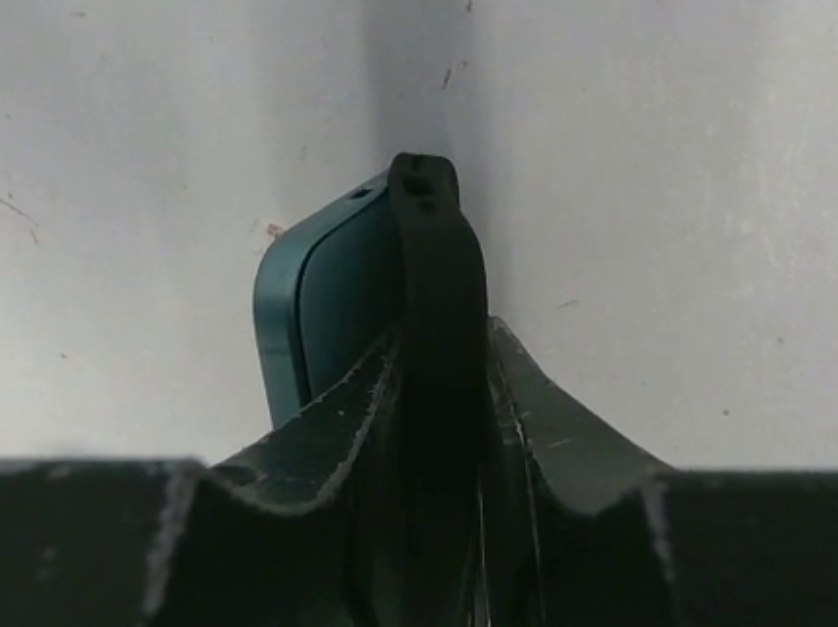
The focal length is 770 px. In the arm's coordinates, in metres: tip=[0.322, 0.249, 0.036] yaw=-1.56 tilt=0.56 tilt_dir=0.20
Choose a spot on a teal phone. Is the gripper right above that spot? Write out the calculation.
Teal phone: pixel (319, 288)
Where the gripper would land: (442, 335)
Gap right in the image: about -0.018 m
Gap up in the image: about 0.017 m
Image right, in the arm's axes = (cos(yaw), sin(yaw)) = (cos(-1.56), sin(-1.56)) = (0.011, -1.000)
Image up, in the arm's axes = (-sin(yaw), cos(yaw)) = (1.000, 0.011)
Move = gap right * image right + gap up * image up = -0.018 * (0.011, -1.000) + 0.017 * (1.000, 0.011) = (0.017, 0.018) m
Target = tip + move = (0.322, 0.249) + (0.017, 0.018) = (0.339, 0.267) m
Length of the move = sqrt(0.017^2 + 0.018^2) = 0.025 m
Lined up (within 0.02 m)? 0.025 >= 0.02, so no
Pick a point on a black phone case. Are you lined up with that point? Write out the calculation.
Black phone case: pixel (436, 264)
Where the gripper would land: (442, 335)
Gap right in the image: about 0.001 m
Gap up in the image: about 0.021 m
Image right, in the arm's axes = (cos(yaw), sin(yaw)) = (cos(-1.56), sin(-1.56)) = (0.011, -1.000)
Image up, in the arm's axes = (-sin(yaw), cos(yaw)) = (1.000, 0.011)
Move = gap right * image right + gap up * image up = 0.001 * (0.011, -1.000) + 0.021 * (1.000, 0.011) = (0.021, -0.001) m
Target = tip + move = (0.322, 0.249) + (0.021, -0.001) = (0.343, 0.248) m
Length of the move = sqrt(0.021^2 + (-0.001)^2) = 0.021 m
Lined up (within 0.02 m)? 0.021 >= 0.02, so no
